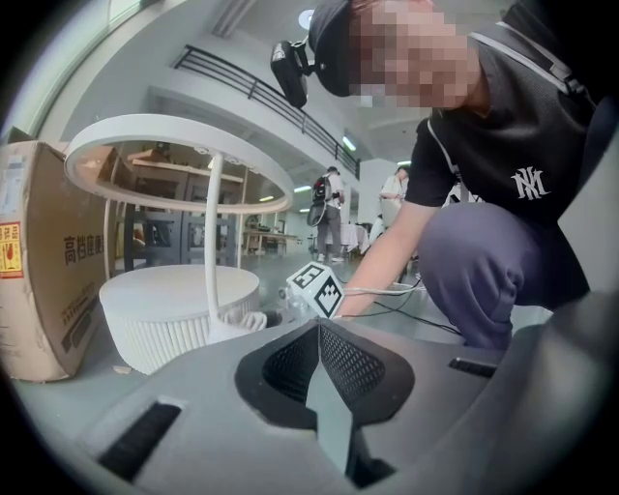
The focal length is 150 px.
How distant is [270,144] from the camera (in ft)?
9.479

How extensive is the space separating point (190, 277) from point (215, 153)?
0.404 metres

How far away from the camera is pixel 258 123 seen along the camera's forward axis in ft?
6.672

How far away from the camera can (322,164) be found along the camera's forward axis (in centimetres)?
341.9

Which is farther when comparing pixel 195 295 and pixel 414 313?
pixel 414 313

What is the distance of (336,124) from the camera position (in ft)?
12.616

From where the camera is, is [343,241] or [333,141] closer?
[343,241]

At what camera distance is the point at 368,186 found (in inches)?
184.83

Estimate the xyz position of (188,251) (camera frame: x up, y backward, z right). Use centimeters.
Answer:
(-3.5, -81.9, -88.9)

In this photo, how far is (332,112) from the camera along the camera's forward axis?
3.604 metres

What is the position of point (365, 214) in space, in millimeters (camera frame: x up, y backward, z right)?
(1116, -4737, 1667)

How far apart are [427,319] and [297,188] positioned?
5456mm

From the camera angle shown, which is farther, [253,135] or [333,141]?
[333,141]

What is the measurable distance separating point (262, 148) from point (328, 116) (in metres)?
2.345

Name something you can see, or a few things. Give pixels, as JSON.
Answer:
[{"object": "brown cardboard box", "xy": [40, 261]}]

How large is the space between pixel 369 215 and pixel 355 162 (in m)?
2.121

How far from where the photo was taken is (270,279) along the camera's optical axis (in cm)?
114.4

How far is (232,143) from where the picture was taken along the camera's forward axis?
0.462 feet
